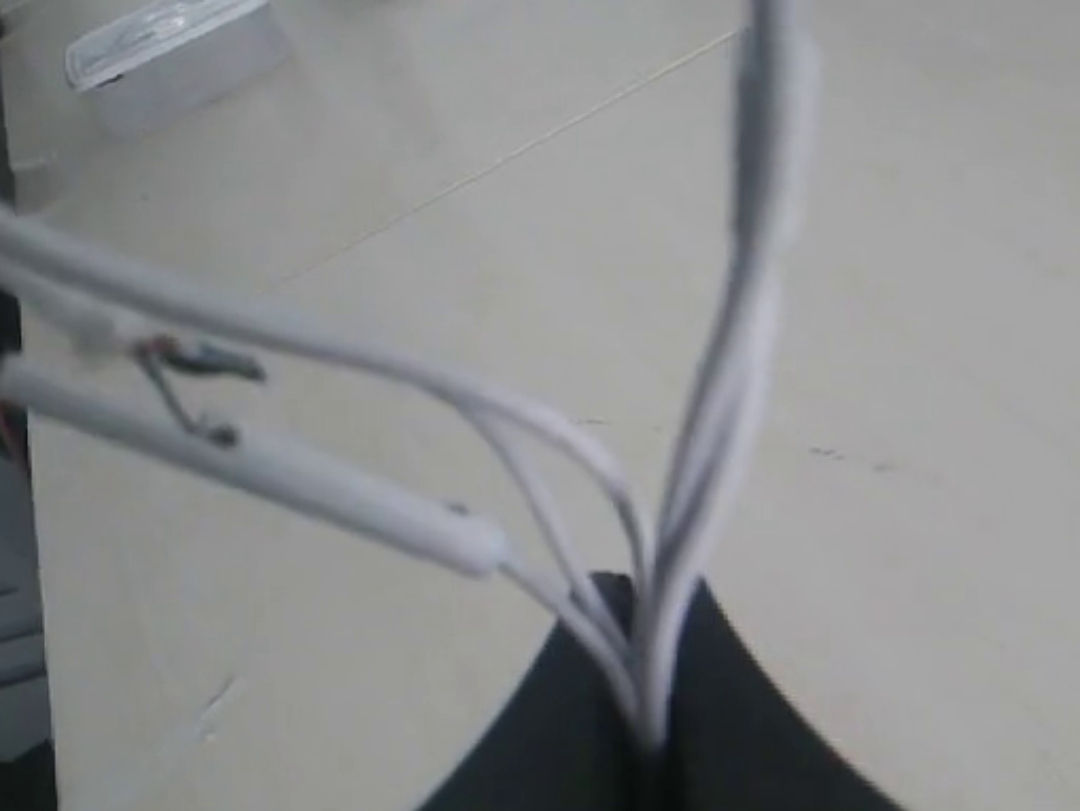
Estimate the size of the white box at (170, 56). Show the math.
Real size ~ 17.0 cm
Opposite edges: (90, 95), (270, 9)
Size in the image = sqrt((270 - 90)**2 + (95 - 9)**2) = 199 px
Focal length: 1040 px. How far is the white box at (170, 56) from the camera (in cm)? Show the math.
Depth = focal length * real size / size in the image = 1040 * 17.0 / 199 = 88.8 cm
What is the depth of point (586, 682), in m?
0.091
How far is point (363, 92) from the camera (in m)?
0.865
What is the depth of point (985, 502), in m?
0.410
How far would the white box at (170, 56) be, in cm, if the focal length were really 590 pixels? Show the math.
Depth = focal length * real size / size in the image = 590 * 17.0 / 199 = 50.4 cm
